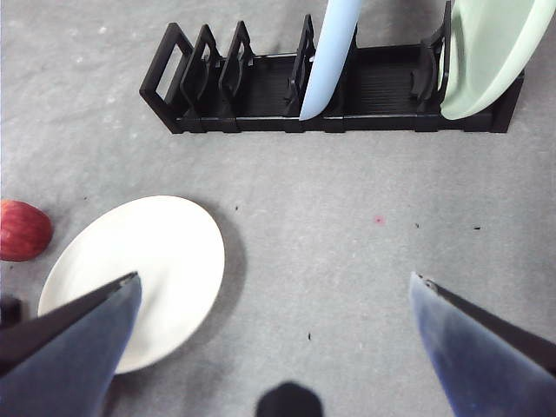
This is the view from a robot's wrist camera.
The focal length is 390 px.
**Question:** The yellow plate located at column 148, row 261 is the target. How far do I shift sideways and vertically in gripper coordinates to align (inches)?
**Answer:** Left: 6.0 in; down: 5.6 in

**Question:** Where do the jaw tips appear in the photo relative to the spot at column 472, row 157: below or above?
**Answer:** Below

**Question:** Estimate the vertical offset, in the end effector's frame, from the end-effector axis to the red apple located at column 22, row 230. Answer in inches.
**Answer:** Down: 4.5 in

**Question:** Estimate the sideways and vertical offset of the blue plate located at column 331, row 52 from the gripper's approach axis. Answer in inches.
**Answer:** Right: 1.5 in; up: 2.9 in

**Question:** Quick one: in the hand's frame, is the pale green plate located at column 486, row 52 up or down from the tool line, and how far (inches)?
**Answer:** Up: 2.9 in

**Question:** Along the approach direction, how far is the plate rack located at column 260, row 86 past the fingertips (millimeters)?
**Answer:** 421 mm

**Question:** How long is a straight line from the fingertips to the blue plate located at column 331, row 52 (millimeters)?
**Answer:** 251 mm

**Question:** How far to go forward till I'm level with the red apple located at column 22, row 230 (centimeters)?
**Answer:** 29.3 cm

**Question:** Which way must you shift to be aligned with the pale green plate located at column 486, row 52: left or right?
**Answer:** Right

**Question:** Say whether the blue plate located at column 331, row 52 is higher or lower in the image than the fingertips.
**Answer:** Higher

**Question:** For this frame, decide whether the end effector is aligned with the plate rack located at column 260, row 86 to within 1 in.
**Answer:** No

